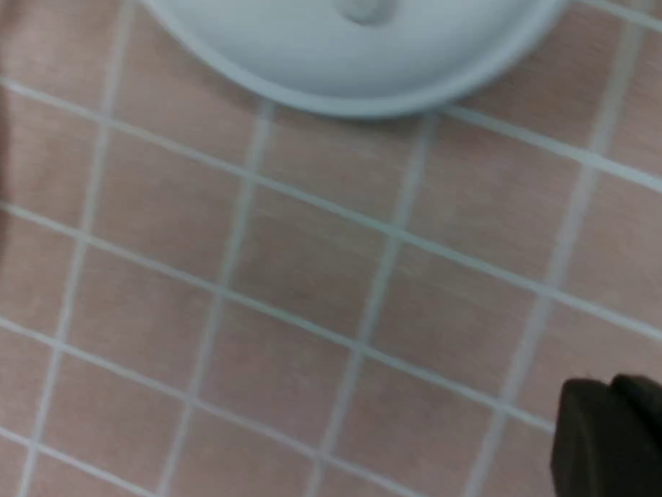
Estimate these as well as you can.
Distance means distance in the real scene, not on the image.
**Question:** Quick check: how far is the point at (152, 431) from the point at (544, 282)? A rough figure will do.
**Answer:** 6 inches.

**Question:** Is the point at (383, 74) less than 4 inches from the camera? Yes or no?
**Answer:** No.

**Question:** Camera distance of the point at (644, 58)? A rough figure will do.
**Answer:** 8 inches.

